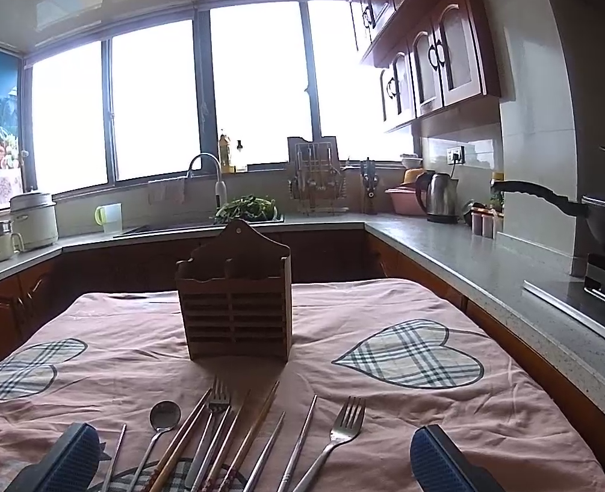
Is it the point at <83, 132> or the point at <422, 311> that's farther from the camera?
the point at <83, 132>
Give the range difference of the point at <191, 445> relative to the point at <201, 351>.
approx. -18.6 cm
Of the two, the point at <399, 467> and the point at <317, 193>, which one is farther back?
the point at <317, 193>
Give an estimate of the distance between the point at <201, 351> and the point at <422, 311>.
approx. 37.8 cm
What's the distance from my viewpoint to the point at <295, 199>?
approx. 191.0 cm
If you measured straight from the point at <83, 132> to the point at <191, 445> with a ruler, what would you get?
approx. 249.7 cm
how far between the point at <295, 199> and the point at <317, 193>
approx. 11.6 cm
